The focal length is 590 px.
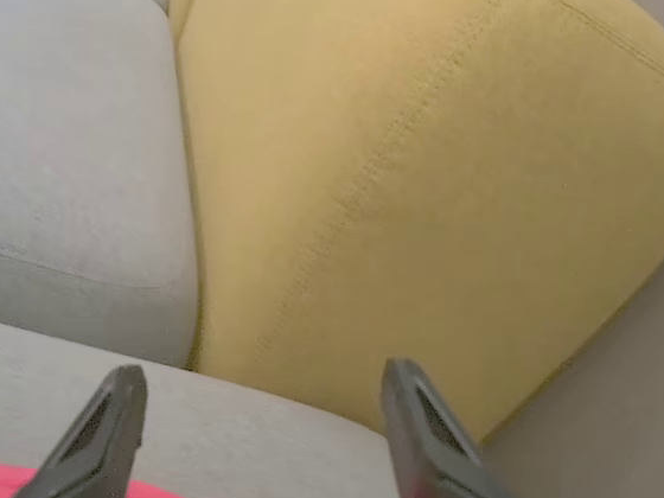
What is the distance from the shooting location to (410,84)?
1.353ft

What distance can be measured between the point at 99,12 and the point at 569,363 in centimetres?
89.9

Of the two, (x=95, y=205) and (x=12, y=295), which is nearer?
(x=12, y=295)

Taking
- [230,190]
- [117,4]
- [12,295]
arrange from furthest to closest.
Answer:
1. [117,4]
2. [230,190]
3. [12,295]

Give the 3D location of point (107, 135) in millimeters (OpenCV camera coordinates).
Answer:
(-240, -122, 624)

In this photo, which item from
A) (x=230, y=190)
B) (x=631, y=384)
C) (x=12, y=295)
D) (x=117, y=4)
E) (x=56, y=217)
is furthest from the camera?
(x=117, y=4)

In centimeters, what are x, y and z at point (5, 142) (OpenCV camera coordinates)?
(-28.8, -9.5, 50.1)

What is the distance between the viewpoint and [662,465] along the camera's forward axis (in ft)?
1.563

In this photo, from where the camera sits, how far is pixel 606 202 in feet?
1.442

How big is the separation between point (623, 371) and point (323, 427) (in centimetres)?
28.9

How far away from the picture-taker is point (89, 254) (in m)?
0.462

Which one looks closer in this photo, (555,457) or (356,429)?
(356,429)

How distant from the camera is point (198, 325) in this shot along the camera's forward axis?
545 mm

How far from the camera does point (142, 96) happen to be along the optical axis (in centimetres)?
79.2

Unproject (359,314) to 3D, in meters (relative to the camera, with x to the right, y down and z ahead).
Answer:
(0.021, 0.052, 0.459)

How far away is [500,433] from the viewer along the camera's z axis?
607mm

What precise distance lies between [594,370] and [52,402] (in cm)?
46.7

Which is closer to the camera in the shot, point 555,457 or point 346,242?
point 346,242

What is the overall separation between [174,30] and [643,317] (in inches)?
46.69

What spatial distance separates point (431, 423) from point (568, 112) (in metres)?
0.363

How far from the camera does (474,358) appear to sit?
494 mm

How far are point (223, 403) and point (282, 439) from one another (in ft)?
0.148

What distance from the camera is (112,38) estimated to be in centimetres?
91.9
